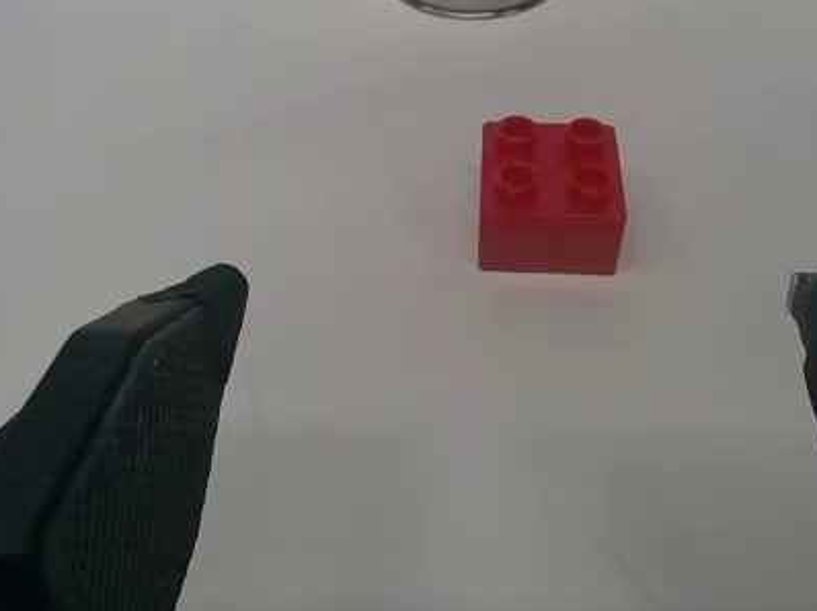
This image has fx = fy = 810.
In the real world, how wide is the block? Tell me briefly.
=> Close to 3.0 centimetres.
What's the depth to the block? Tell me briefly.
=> About 17.0 centimetres from the camera.
